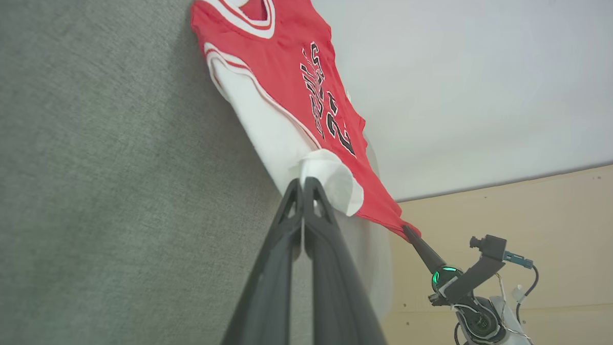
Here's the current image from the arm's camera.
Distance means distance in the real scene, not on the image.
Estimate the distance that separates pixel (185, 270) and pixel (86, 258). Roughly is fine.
59 mm
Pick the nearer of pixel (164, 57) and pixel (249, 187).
pixel (164, 57)
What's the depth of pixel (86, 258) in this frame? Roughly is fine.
115 mm
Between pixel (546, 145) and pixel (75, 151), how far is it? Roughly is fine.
1430 mm
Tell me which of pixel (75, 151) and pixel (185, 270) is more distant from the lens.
pixel (185, 270)
